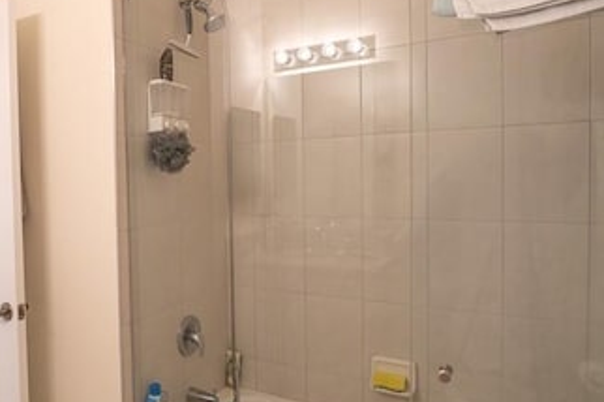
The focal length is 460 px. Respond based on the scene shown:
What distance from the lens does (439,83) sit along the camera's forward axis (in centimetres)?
173

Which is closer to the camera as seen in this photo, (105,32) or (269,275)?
(105,32)

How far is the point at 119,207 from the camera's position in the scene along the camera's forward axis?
4.70 feet

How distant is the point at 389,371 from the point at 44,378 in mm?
1295

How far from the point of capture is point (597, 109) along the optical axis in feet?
5.42

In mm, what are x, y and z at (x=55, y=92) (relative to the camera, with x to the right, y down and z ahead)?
(-879, -386, 1474)

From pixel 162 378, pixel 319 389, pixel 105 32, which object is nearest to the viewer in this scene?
pixel 105 32

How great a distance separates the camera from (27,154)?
4.99 ft

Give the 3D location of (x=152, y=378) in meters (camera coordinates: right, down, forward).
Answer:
(-0.55, 0.64, 1.61)

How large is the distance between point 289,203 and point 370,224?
0.32 meters

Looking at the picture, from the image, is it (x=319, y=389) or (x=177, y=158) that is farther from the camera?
(x=319, y=389)

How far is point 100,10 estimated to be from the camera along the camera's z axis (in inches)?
54.9

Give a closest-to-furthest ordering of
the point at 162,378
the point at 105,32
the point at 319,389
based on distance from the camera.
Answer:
1. the point at 105,32
2. the point at 162,378
3. the point at 319,389

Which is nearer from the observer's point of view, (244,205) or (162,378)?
(162,378)

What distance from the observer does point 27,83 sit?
1502 mm

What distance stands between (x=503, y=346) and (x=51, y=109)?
1762mm

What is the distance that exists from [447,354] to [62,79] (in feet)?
5.47

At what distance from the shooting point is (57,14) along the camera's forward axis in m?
1.45

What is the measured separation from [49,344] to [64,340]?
0.08 metres

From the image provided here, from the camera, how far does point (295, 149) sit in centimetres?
192

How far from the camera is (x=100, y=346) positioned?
1471 mm

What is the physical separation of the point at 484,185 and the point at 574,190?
0.24m

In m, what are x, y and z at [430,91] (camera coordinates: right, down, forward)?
(0.41, -0.38, 1.75)
